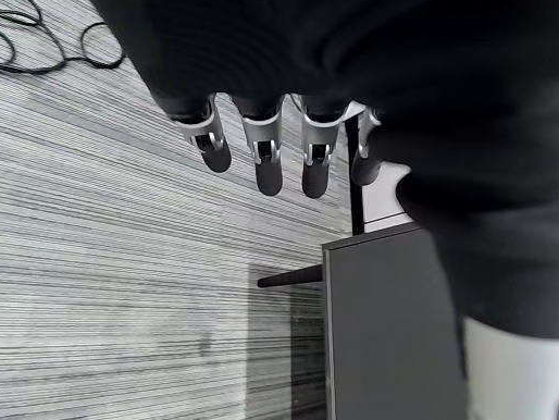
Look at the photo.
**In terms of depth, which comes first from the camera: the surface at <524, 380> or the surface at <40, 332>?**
The surface at <524, 380>

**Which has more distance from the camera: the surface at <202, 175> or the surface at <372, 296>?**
The surface at <202, 175>

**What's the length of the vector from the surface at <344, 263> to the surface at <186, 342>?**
Approx. 35.0 cm

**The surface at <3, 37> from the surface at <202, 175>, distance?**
Approx. 38.8 cm

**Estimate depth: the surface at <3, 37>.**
Approx. 58.2 cm

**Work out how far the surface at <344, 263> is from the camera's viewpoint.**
Approx. 63.5 cm

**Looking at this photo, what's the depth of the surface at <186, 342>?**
Approx. 67.5 cm

